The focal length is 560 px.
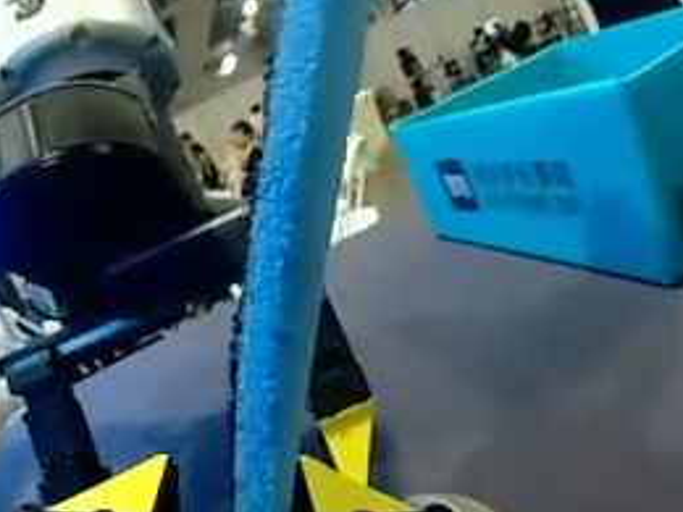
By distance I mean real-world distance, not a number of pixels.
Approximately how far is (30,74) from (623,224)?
36.8 cm

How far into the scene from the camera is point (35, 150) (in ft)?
0.46

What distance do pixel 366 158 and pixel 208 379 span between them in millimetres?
2304

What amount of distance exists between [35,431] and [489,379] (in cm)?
27.3

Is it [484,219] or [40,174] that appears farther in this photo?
[484,219]

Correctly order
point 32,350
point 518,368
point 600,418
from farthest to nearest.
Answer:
point 518,368 > point 600,418 > point 32,350

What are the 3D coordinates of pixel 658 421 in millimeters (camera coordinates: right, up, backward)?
(164, -81, -239)

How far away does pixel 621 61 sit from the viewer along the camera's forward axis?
0.60 meters

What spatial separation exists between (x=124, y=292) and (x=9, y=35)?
126 millimetres

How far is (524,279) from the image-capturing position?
0.46 meters

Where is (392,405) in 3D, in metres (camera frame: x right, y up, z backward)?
(0.038, -0.104, -0.376)

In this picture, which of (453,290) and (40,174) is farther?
(453,290)

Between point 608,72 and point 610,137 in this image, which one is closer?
point 610,137

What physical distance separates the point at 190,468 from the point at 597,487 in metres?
0.31

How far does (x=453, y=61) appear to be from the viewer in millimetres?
6684

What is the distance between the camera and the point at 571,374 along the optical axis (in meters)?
0.31

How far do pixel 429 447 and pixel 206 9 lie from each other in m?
7.58

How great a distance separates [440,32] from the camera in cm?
671.8

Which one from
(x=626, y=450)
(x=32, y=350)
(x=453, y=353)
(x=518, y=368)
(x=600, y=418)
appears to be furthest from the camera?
(x=453, y=353)

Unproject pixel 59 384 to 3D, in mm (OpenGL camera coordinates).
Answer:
(-108, -51, -191)

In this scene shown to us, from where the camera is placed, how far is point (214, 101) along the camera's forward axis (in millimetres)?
6833

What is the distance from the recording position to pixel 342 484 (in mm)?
101

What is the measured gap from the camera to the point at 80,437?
0.609ft
